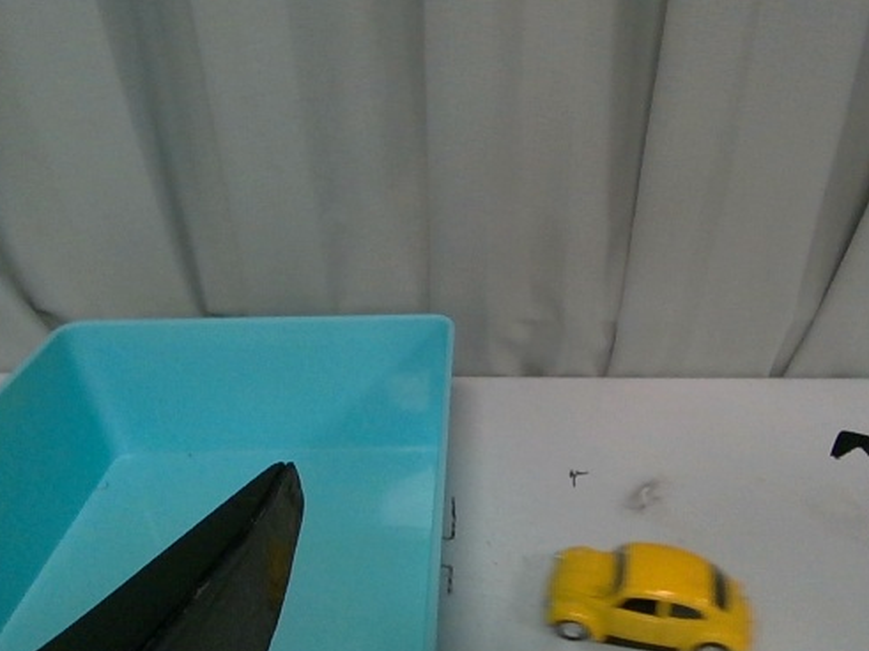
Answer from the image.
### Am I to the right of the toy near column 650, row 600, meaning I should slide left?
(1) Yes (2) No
(2) No

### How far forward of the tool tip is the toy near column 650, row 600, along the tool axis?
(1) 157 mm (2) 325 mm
(1) 157 mm

